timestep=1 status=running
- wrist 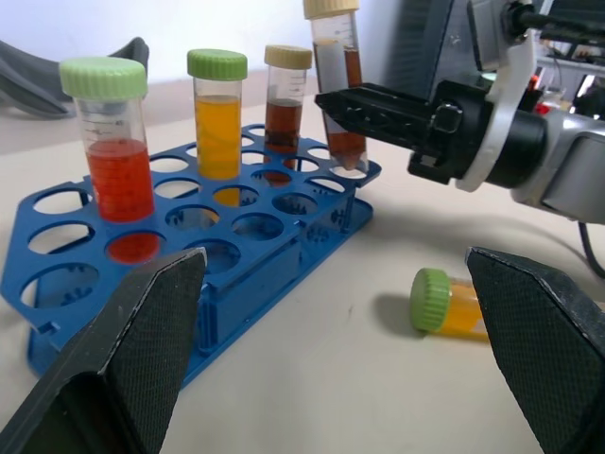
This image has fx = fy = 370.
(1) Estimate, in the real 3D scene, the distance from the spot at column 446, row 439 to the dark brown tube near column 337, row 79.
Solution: About 20.0 centimeters, straight-line.
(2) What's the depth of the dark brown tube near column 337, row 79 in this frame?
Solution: It's about 23.1 centimeters away.
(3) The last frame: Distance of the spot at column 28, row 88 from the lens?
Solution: Estimated at 41.5 centimeters.
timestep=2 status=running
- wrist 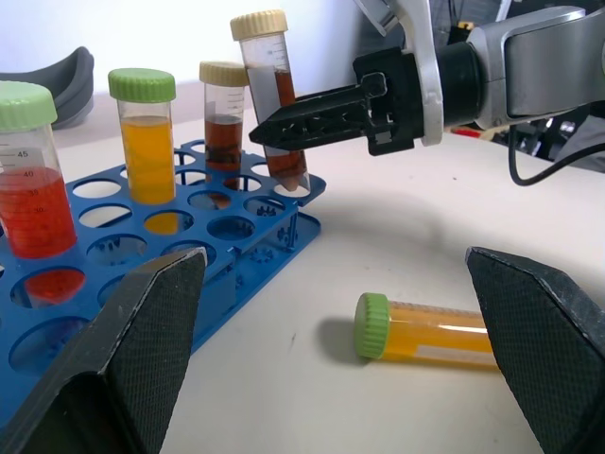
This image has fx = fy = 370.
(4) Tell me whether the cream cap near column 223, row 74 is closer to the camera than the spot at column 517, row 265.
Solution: no
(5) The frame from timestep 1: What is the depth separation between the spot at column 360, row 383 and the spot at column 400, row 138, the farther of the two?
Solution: By about 5.0 centimeters.
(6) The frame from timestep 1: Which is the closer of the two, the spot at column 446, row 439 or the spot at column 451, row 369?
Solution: It looks like the spot at column 446, row 439 is nearer.
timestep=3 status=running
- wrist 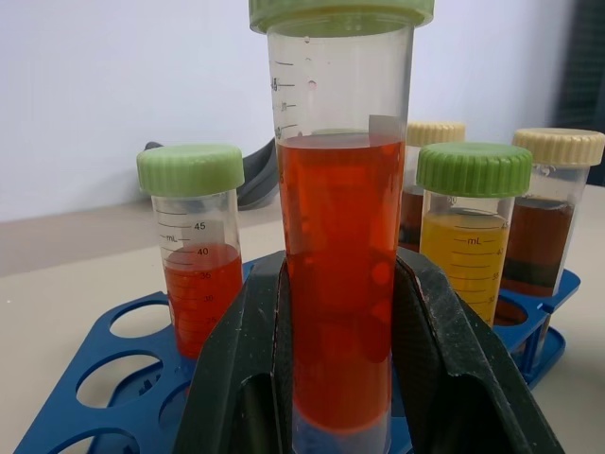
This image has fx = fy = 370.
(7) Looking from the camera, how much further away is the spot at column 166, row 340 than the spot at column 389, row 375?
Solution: 6.1 centimeters.
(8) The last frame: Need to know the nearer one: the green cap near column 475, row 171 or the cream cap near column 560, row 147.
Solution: The green cap is closer to the camera.
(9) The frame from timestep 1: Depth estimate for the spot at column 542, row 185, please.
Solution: I'd estimate 23.1 centimeters.
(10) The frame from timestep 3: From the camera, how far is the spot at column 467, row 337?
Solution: 6.1 centimeters from the camera.
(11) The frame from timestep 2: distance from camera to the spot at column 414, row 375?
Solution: The spot at column 414, row 375 sits about 19.8 centimeters away.
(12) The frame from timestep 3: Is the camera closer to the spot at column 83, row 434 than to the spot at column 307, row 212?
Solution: no
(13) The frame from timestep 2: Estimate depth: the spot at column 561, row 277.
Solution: Roughly 7.3 centimeters from the viewpoint.
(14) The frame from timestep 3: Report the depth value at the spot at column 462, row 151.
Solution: I'd say 12.0 centimeters.
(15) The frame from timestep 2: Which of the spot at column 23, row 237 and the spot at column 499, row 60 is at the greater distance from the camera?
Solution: Probably the spot at column 499, row 60.
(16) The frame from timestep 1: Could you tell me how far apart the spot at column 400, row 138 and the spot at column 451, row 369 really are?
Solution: Approximately 13.3 centimeters.
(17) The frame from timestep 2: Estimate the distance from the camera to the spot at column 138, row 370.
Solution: 6.4 centimeters or so.
